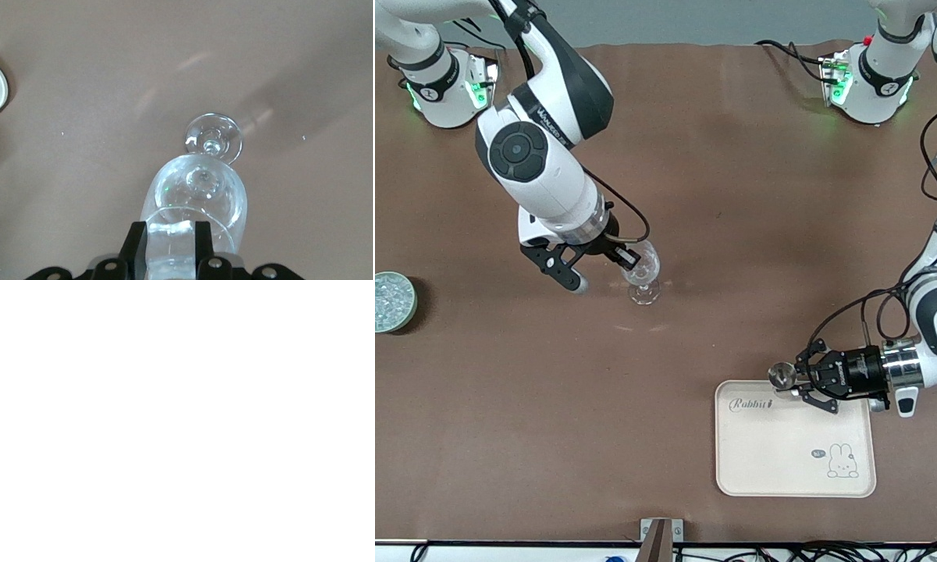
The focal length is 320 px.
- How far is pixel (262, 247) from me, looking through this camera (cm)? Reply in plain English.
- The depth is 42.1 cm.
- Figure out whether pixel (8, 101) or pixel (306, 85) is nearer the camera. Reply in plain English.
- Pixel (306, 85) is nearer.
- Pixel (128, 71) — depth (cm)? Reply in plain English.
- 37.3 cm, roughly.
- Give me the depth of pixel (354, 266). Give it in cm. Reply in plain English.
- 40.6 cm or so.
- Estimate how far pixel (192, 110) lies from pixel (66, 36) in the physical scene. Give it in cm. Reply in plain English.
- 17.5 cm
